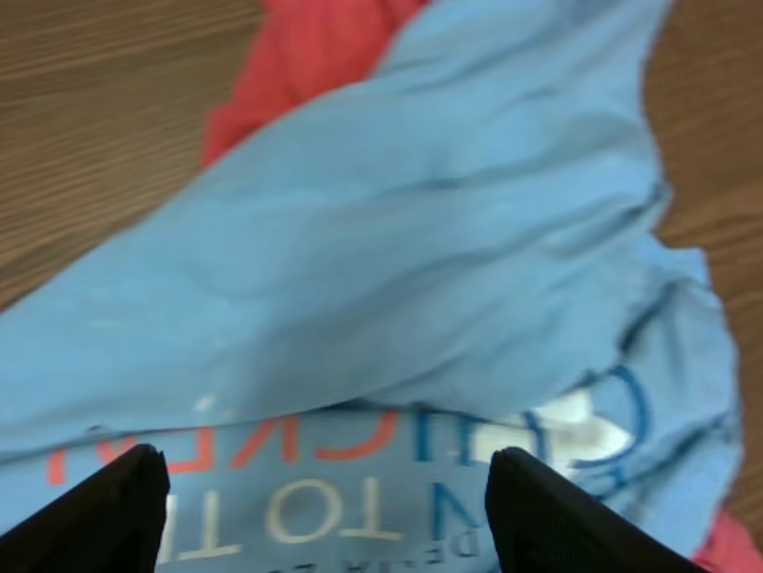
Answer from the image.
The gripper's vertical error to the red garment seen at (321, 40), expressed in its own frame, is 8 cm up.
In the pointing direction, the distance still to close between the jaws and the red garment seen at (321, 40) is 28 cm.
